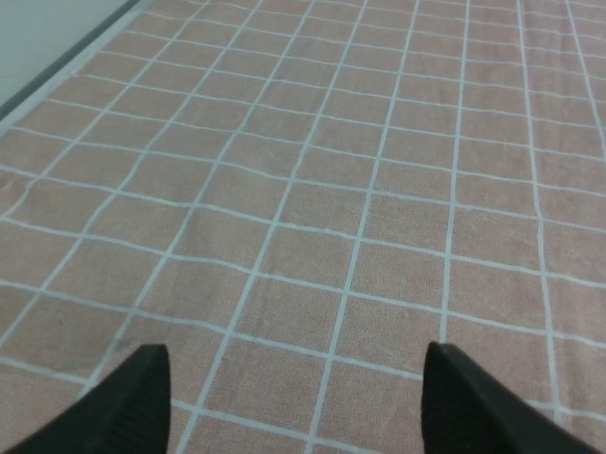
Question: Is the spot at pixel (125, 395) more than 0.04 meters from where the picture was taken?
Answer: Yep

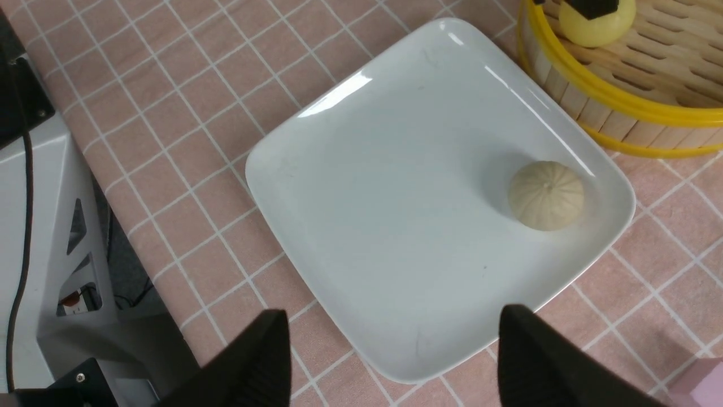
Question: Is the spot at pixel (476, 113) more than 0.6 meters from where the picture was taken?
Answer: Nope

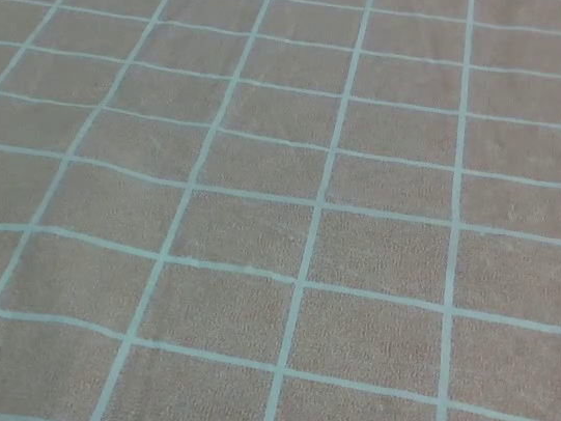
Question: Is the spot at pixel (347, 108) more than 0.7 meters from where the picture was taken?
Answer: Nope

